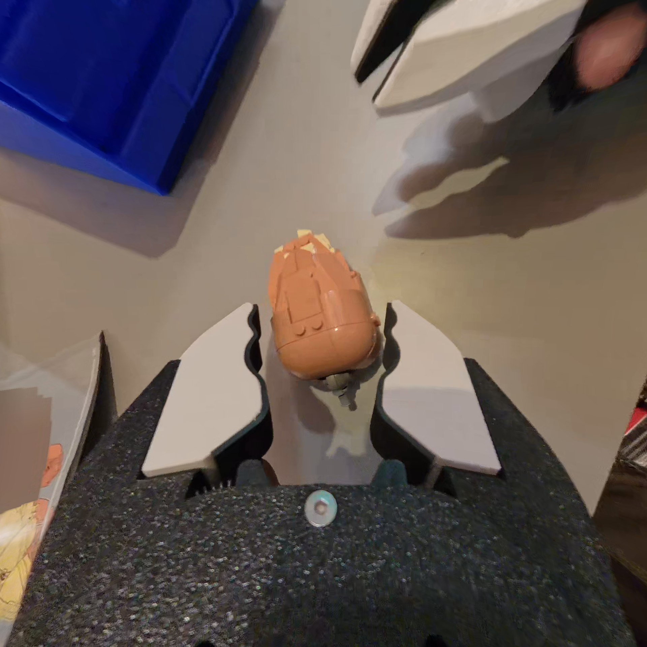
Question: Looking at this photo, what's the depth of the surface at column 159, row 3?
Answer: 14.8 centimeters

Question: Depth of the surface at column 557, row 129 from the viewer?
Answer: 15.1 centimeters

Question: Give me the depth of the surface at column 401, row 67.
Answer: 8.8 centimeters

Question: Tell me how far into the scene the surface at column 365, row 314 sits, measured from the camera.
Answer: 11.5 centimeters

Question: I need to know which is nearer the camera, the surface at column 526, row 5 or the surface at column 347, row 405.
Answer: The surface at column 526, row 5

Question: What depth does the camera see the surface at column 428, row 188 at?
Answer: 16.3 centimeters

